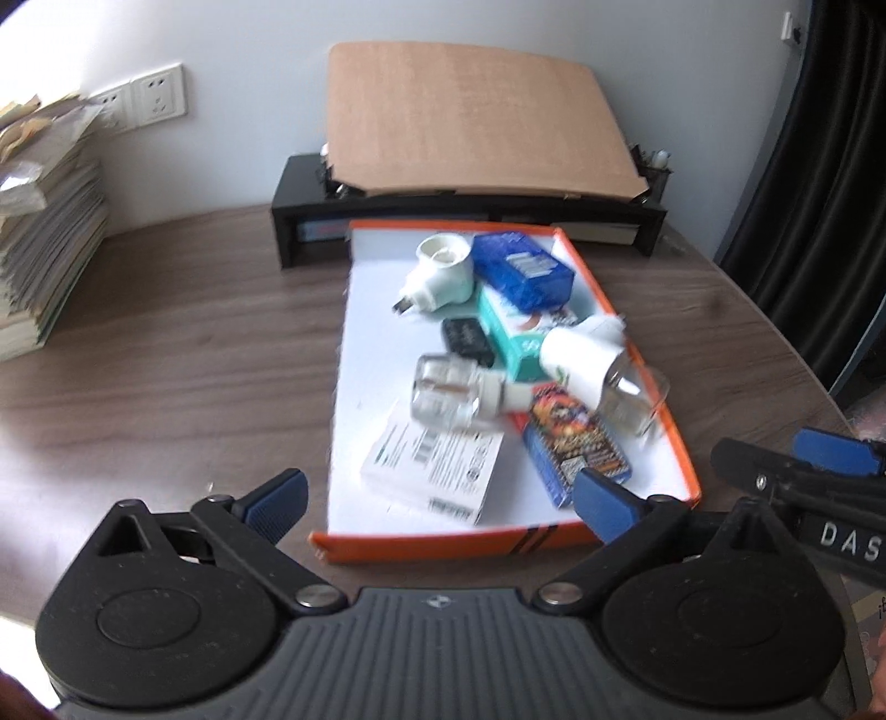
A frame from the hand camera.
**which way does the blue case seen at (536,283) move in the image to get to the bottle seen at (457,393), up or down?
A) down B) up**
A

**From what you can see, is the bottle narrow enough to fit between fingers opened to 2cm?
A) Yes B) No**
B

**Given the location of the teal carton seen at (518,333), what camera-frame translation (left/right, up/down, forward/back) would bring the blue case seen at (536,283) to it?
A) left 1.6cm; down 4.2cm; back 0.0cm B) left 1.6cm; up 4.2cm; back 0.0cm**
A

